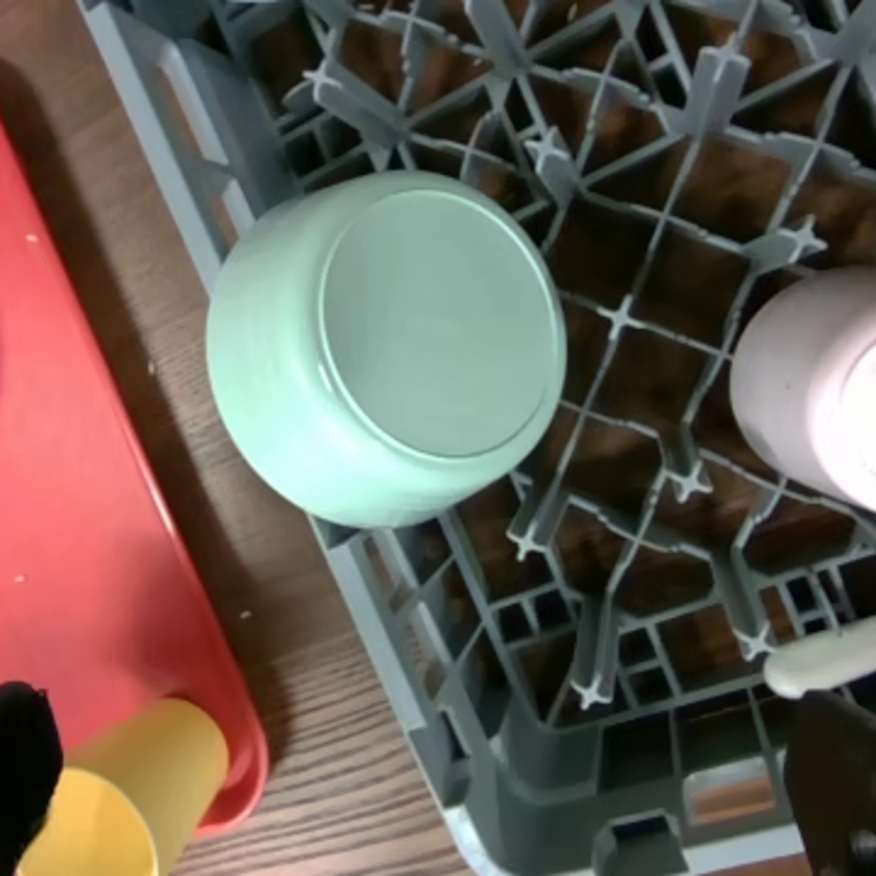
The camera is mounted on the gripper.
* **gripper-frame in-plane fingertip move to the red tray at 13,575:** 22 centimeters left, 17 centimeters down.
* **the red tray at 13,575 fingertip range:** 39 centimeters.
